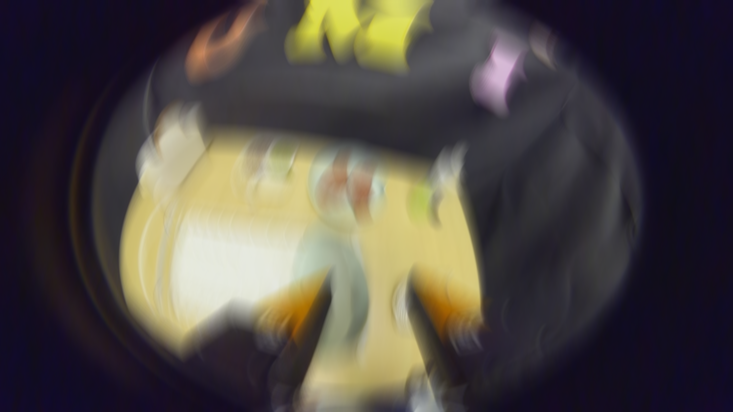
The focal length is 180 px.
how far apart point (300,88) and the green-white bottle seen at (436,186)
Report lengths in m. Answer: Approx. 0.503 metres.
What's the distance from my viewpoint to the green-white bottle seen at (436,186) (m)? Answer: Approx. 0.417 metres.
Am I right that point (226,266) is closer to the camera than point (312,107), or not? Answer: Yes.
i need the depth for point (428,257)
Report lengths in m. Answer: Approx. 0.445 metres.
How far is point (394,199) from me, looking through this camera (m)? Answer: Approx. 0.531 metres.
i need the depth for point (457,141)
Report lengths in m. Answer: Approx. 0.601 metres.
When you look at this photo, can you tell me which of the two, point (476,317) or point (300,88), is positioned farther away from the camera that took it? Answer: Point (300,88).
